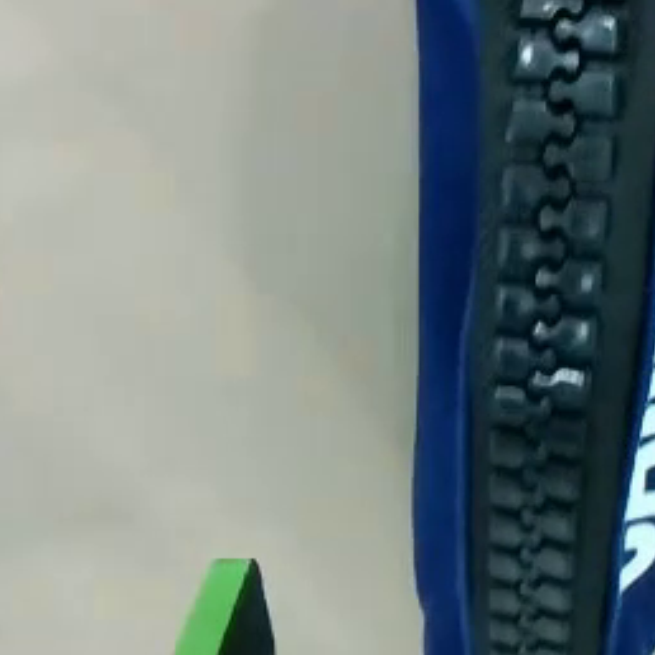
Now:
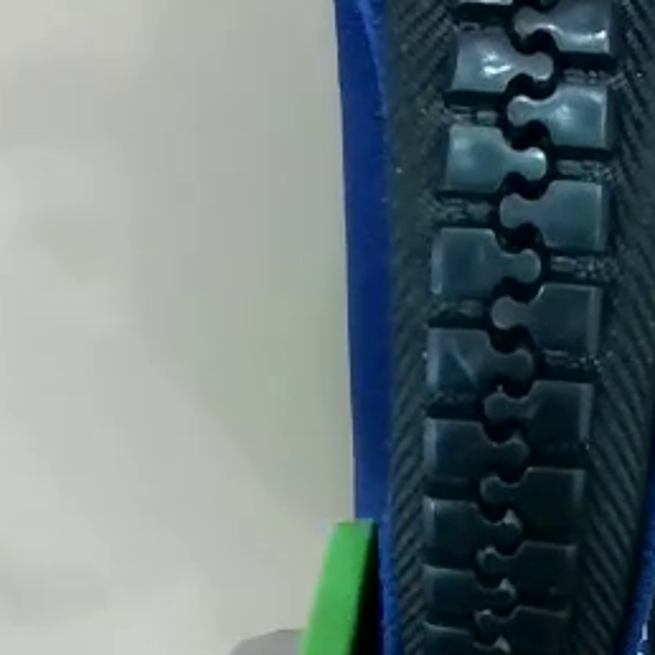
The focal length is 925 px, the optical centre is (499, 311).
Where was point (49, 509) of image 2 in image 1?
[142, 418]
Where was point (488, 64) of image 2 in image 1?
out of view
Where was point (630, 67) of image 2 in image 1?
out of view
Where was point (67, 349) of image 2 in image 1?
[173, 268]
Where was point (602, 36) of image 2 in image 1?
out of view
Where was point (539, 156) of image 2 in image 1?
[581, 51]
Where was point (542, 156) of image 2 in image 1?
[582, 51]
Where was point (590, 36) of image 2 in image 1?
out of view
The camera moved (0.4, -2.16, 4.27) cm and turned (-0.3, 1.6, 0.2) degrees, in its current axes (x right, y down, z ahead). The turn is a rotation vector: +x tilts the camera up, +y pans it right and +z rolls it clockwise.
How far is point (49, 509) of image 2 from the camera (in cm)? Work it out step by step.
In image 1: (142, 418)
Lens distortion: too large to triangulate
Depth by eye ~ 23.0 cm
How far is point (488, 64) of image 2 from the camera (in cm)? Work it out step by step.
In image 1: out of view, so can't triangulate
Depth by eye ~ 7.2 cm
